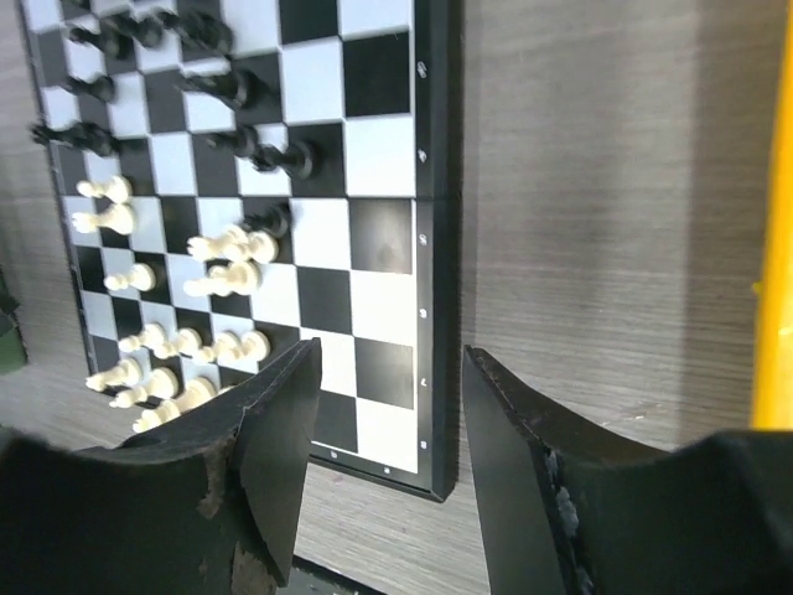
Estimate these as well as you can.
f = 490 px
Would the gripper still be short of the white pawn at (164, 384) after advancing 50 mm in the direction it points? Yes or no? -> Yes
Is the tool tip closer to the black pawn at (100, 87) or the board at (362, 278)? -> The board
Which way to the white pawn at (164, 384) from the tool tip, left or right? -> Left
